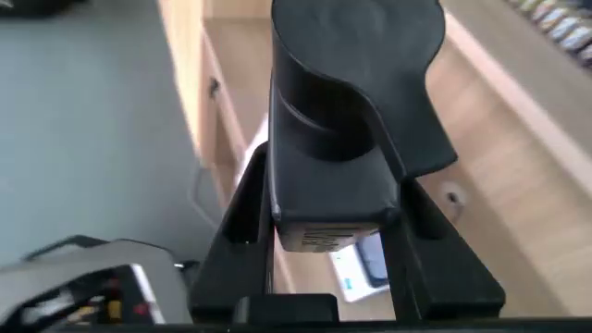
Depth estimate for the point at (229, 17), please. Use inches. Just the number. 28.8
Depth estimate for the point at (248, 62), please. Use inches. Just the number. 26.2
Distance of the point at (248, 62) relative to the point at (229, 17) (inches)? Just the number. 6.3
